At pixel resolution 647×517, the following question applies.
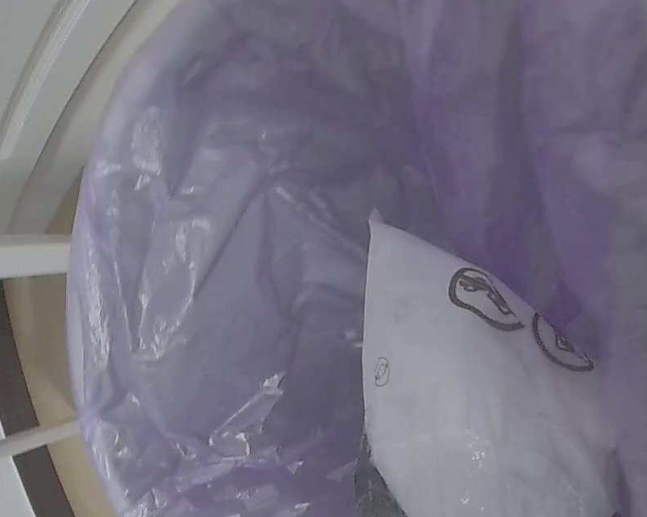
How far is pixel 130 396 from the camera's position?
162 millimetres

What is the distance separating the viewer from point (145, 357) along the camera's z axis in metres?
0.166

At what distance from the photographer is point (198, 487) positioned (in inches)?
6.31

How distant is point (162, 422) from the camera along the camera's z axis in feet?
0.541

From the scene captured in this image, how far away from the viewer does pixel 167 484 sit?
15.8cm

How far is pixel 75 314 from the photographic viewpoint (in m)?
0.154

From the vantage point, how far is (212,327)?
0.575 feet

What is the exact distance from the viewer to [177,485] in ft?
0.521

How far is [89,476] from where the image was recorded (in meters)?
0.806
